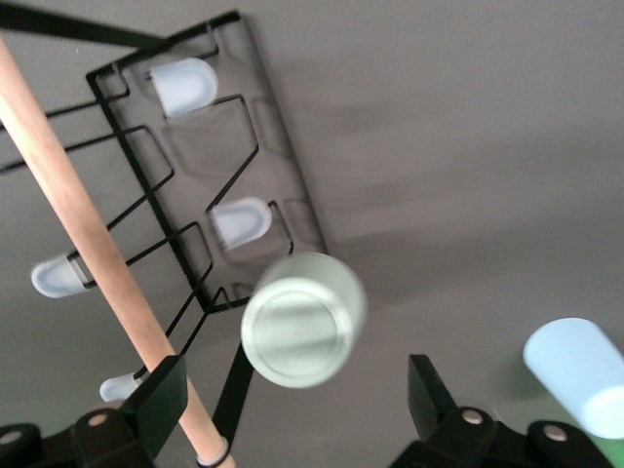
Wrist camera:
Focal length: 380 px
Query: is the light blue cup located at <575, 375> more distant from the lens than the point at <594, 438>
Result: No.
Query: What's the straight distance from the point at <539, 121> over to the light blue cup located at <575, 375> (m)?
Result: ~0.218 m
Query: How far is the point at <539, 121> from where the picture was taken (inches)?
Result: Around 11.8 in.
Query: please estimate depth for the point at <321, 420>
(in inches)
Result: Around 16.8 in.
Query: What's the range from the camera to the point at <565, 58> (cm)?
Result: 28.1 cm, roughly.
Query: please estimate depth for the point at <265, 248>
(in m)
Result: The depth is 0.347 m.
